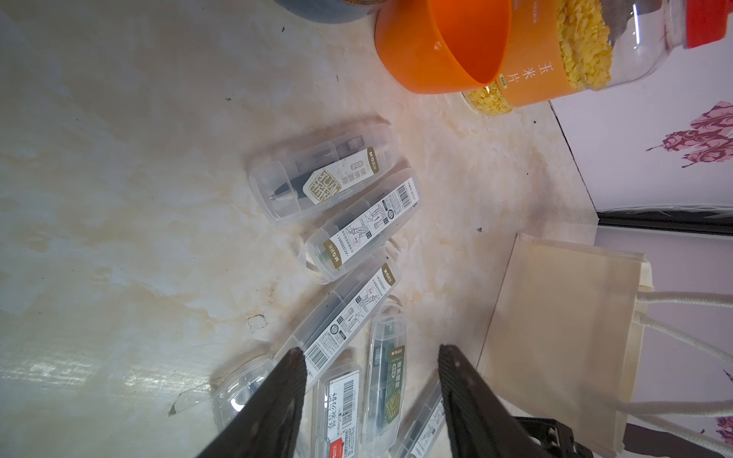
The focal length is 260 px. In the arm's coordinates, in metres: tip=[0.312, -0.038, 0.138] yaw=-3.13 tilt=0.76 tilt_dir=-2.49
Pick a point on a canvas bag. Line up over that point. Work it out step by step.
Canvas bag: at (555, 337)
Going straight down, the gripper lands at: (270, 284)
Offset right in the picture ≈ 0.345 m
Offset up in the picture ≈ -0.111 m
Picture right, in the arm's axes = (cos(yaw), sin(yaw)) = (cos(-3.13), sin(-3.13)) = (-1.000, -0.012)
Picture up, in the arm's axes = (-sin(yaw), cos(yaw)) = (0.012, -1.000)
Move = offset right × picture right + offset up × picture up = 0.345 × (-1.000, -0.012) + (-0.111) × (0.012, -1.000) = (-0.346, 0.107) m
New position = tip + move = (0.312, -0.038) + (-0.346, 0.107) = (-0.034, 0.069) m
Length of the move = √((-0.346)² + 0.107²) = 0.362 m
Lined up to begin with (within 0.02 m)? 0.362 ≥ 0.02, so no
